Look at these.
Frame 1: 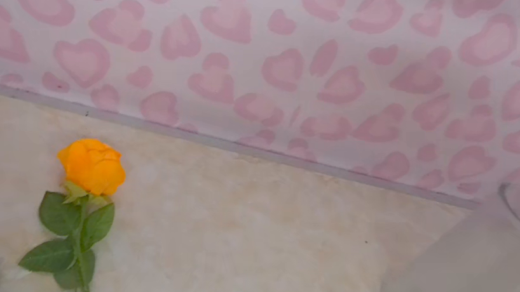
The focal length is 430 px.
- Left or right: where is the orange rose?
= left
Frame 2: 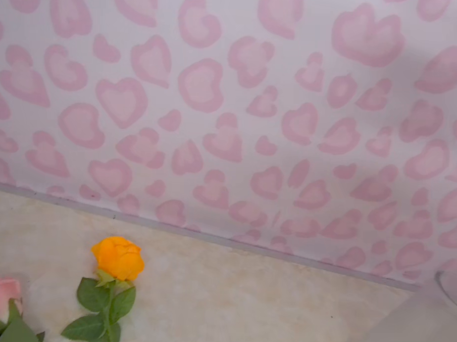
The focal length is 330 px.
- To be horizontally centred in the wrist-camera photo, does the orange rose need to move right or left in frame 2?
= right
